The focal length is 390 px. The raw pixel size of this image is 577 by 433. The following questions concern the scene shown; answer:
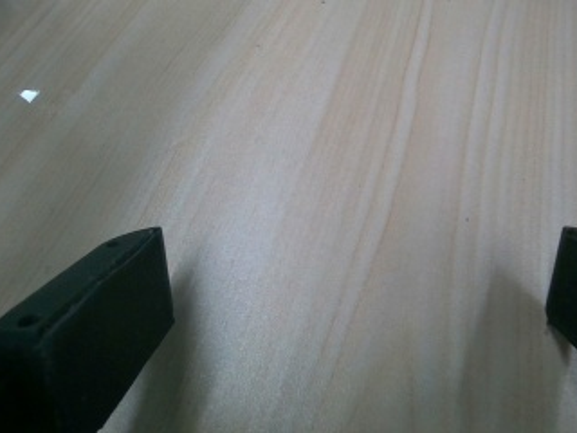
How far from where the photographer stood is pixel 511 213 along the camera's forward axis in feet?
0.350

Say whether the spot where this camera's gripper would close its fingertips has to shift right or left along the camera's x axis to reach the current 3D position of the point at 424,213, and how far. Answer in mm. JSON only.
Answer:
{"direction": "right", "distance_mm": 20}

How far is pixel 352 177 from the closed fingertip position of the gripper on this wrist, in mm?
19

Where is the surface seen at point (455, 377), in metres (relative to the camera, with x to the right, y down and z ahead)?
(0.039, 0.038, 0.089)

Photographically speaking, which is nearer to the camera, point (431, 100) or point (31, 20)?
point (431, 100)

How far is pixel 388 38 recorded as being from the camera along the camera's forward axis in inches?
5.58

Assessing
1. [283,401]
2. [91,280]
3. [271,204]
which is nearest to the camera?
[91,280]

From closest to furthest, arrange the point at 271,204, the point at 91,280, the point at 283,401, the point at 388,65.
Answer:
the point at 91,280, the point at 283,401, the point at 271,204, the point at 388,65

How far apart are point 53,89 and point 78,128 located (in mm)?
21

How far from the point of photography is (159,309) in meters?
0.081

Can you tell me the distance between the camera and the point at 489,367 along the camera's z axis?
8.9cm

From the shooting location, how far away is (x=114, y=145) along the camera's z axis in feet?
0.412

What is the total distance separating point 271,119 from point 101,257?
7.3 cm

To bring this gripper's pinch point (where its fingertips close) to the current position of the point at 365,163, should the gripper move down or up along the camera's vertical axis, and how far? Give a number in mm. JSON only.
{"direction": "up", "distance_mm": 24}

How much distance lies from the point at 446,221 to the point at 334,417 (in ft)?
0.194

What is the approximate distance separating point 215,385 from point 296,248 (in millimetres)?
39

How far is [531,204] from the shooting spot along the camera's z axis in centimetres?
10.7

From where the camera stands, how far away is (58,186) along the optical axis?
0.392 feet

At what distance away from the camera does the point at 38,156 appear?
125 mm

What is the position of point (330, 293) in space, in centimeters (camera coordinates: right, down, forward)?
(1.1, 2.0, 10.0)

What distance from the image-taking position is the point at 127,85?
13.7 cm

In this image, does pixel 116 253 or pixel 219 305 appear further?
pixel 219 305

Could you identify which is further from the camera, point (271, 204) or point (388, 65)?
point (388, 65)

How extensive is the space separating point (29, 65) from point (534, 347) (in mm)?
180

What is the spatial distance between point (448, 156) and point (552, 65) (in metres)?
0.059

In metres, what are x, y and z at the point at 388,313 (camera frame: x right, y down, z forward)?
(0.025, 0.024, 0.096)

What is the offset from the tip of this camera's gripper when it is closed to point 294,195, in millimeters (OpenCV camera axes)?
(-17, -14, 1)
